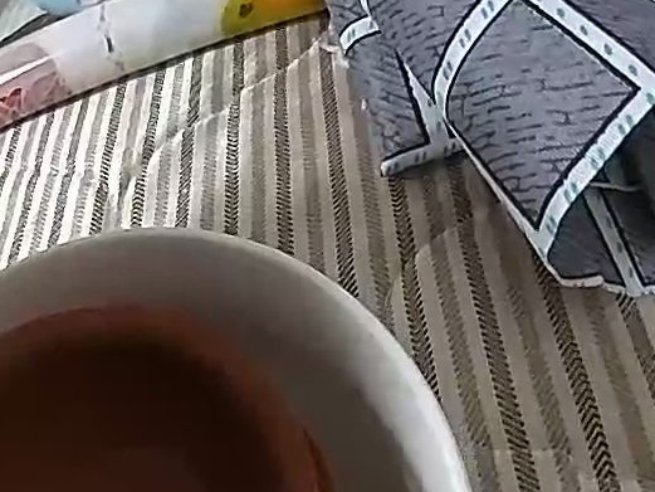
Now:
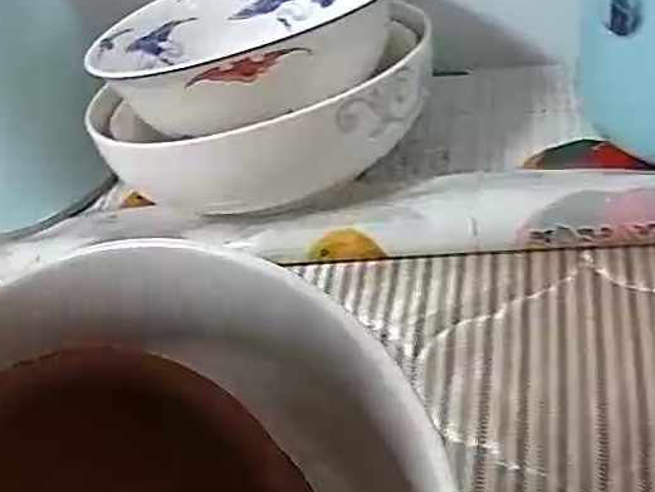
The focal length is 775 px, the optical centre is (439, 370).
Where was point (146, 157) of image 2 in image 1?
out of view
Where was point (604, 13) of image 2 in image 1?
out of view
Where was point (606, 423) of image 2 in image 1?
out of view
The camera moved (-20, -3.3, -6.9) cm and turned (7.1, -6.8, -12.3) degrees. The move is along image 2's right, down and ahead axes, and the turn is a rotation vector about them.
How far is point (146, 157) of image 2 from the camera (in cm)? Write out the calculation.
In image 1: out of view, so can't triangulate
Depth by eye ≈ 33.6 cm
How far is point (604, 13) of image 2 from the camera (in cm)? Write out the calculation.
In image 1: out of view, so can't triangulate
Depth by eye ≈ 34.9 cm
